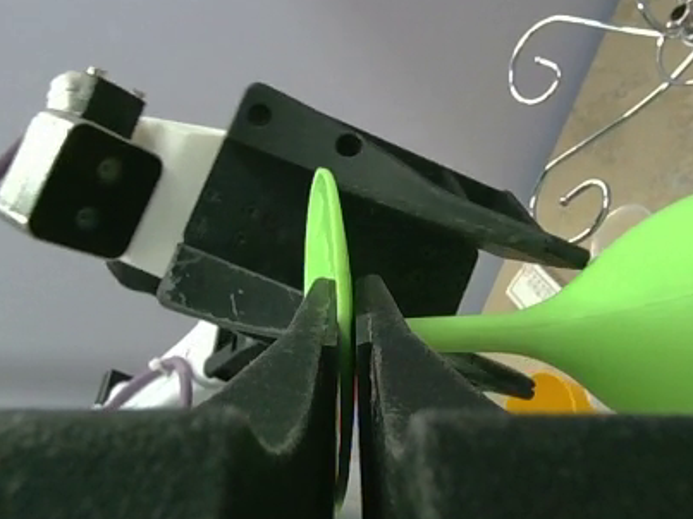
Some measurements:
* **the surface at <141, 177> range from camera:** 236 millimetres
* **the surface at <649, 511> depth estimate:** 32 millimetres
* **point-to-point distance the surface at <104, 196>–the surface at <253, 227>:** 52 millimetres
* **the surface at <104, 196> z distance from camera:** 231 millimetres
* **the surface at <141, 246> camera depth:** 243 millimetres
